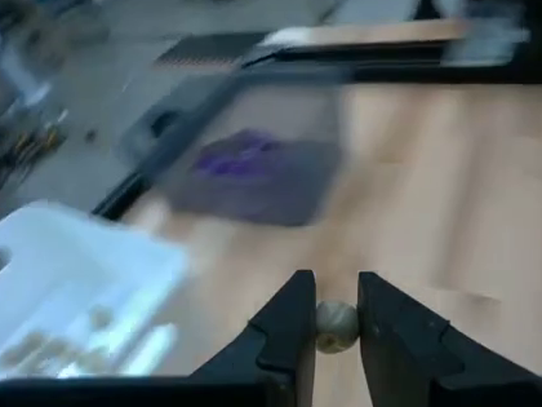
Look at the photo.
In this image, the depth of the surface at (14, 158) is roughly 2.687m.
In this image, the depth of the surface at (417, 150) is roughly 0.398m.
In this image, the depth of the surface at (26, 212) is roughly 0.351m.
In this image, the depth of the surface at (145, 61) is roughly 3.403m.
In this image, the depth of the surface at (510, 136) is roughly 0.376m.
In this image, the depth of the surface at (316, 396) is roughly 0.253m.
